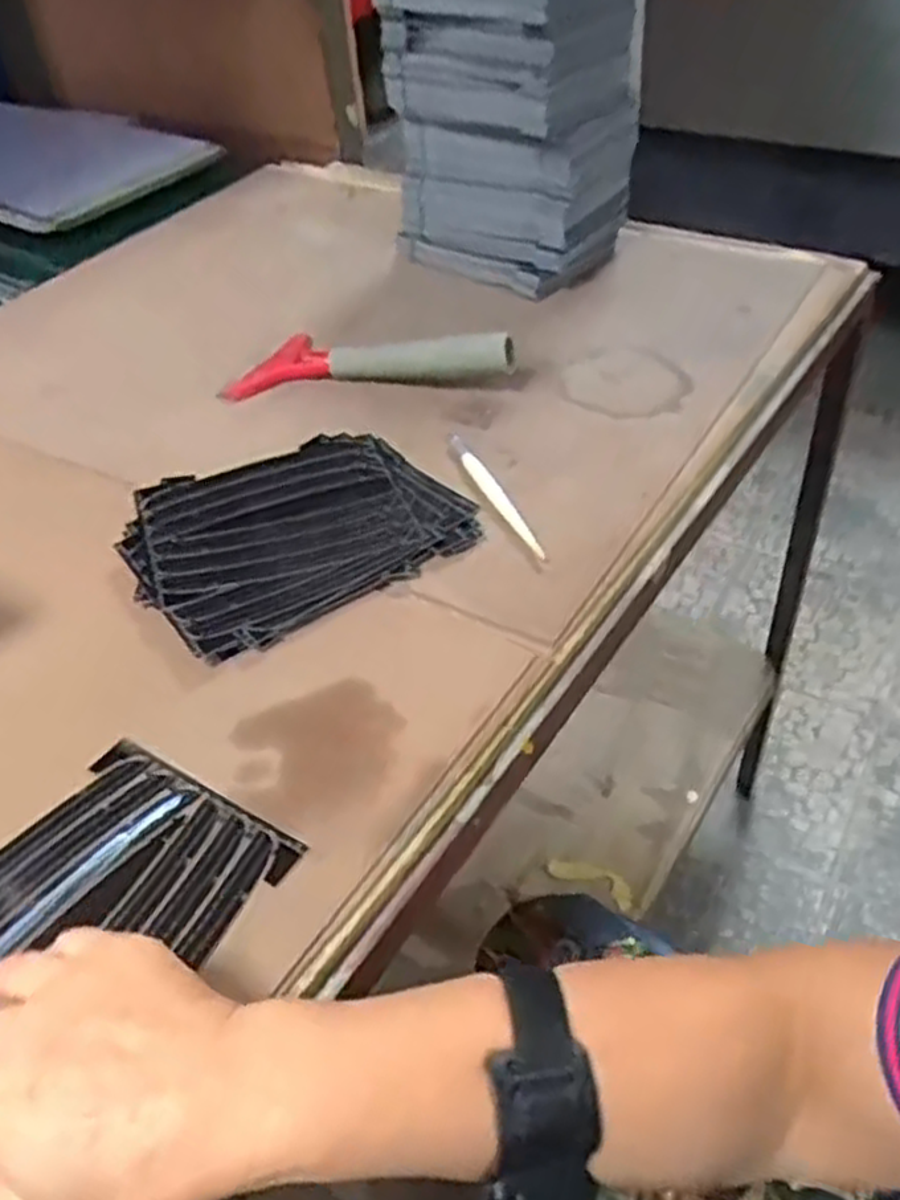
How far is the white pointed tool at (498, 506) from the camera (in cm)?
58.6
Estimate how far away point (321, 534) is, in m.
0.561
